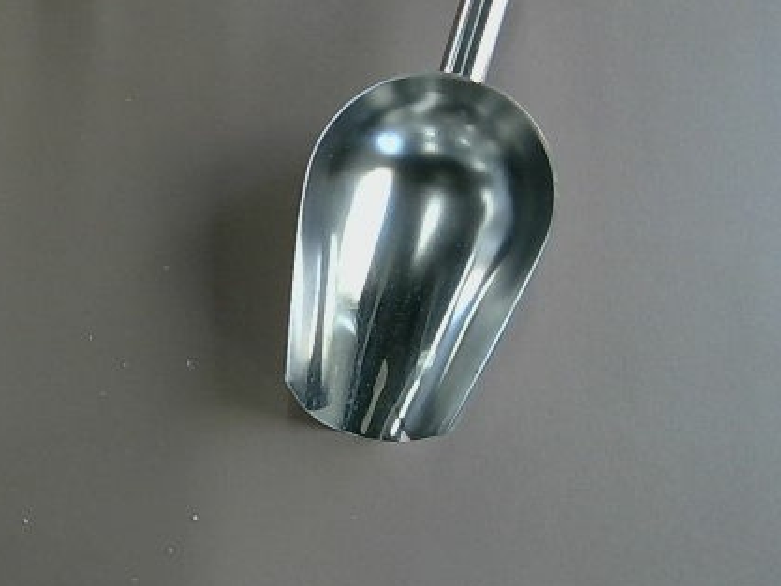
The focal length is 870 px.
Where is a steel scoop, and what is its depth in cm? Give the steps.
Position in the image: (427, 197)
Edge pixels: (327, 129), (548, 156)
Size in the image = sqrt((548 - 327)^2 + (156 - 129)^2) = 223 px
Real size ≈ 8.5 cm
Distance from the camera = focal length * real size / size in the image = 870 * 8.5 / 223 = 33.2 cm
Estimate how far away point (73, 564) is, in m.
0.353
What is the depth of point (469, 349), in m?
0.341
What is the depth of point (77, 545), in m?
0.355
